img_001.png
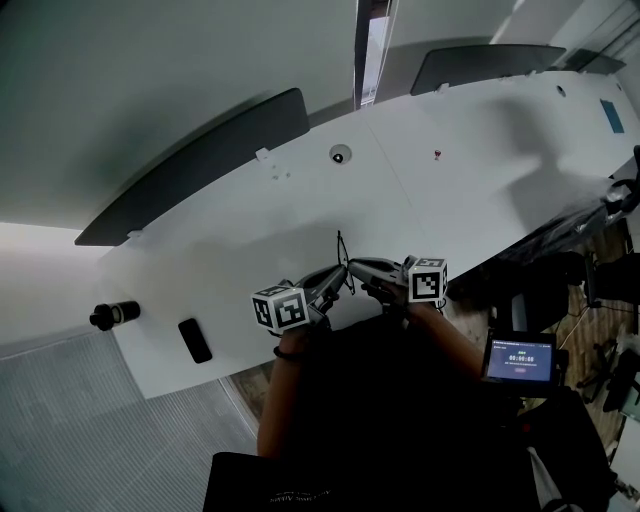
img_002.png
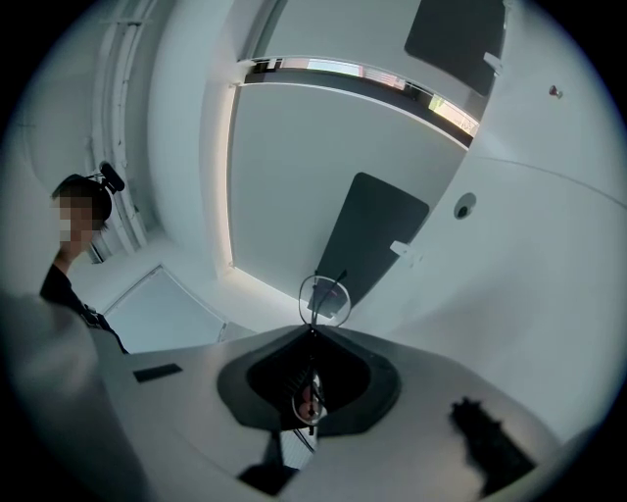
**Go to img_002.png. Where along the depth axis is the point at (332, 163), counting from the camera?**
~54.7 cm

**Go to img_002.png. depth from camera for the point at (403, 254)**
~44.8 cm

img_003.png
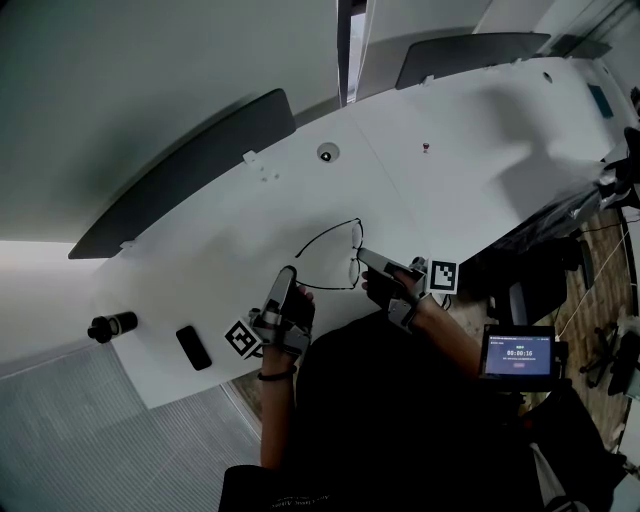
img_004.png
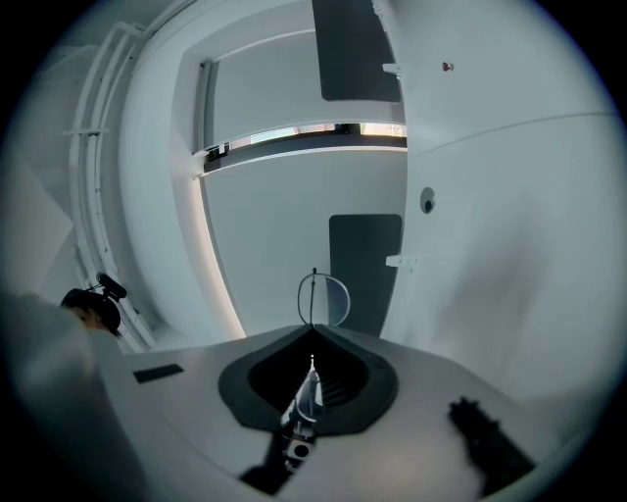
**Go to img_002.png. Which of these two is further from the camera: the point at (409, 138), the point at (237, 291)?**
the point at (237, 291)

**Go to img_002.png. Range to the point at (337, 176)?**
~57.0 cm

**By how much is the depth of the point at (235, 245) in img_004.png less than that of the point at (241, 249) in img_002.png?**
24.0 cm

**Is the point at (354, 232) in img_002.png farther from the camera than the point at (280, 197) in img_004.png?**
no

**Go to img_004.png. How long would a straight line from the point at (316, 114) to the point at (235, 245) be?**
~78.2 cm

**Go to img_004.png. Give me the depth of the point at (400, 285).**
~48.3 cm

